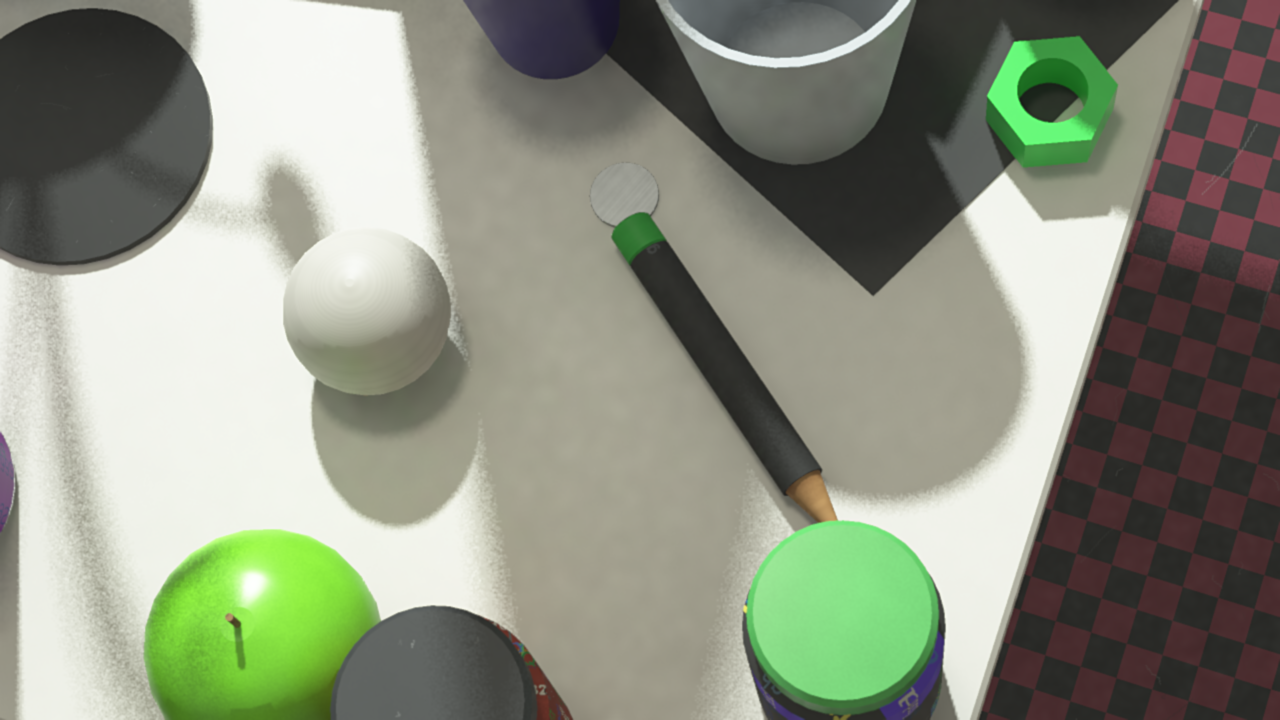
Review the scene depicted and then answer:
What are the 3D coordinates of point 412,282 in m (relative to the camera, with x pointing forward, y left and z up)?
(0.833, 0.075, 0.026)

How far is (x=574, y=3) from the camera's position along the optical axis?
84.0 cm

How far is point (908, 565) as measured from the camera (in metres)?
0.739

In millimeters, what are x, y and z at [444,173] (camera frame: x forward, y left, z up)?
(898, 69, 66)

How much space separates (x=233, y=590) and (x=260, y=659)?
0.024m

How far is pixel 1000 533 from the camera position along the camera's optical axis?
838mm

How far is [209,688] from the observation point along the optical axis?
2.558ft

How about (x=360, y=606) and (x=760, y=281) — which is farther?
(x=760, y=281)

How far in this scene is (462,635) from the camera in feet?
2.420

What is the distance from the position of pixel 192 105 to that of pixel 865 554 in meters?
0.321

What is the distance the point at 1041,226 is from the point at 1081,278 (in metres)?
0.023

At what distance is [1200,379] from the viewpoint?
1495 mm

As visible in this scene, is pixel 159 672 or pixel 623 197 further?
pixel 623 197

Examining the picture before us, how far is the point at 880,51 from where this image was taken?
2.617ft

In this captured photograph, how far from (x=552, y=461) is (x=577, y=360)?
0.121 ft

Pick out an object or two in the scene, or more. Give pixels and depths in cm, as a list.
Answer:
- nut [1061,69]: 87.3 cm
- jar [844,627]: 73.5 cm

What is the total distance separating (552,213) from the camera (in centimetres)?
88.9
